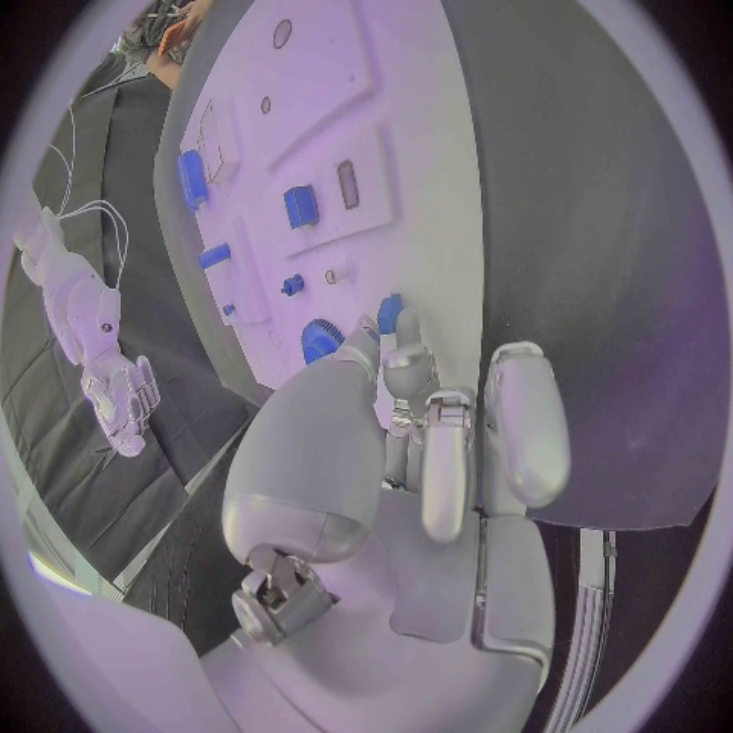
Is point (206, 417) in front of point (290, 219), as seen from the camera? (Y/N)
N
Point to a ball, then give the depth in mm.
ball not found
Need depth of the small blue peg seen at (391, 316) from the camera. (in mm)
about 132 mm
Camera distance of point (284, 237)? (in mm)
about 163 mm
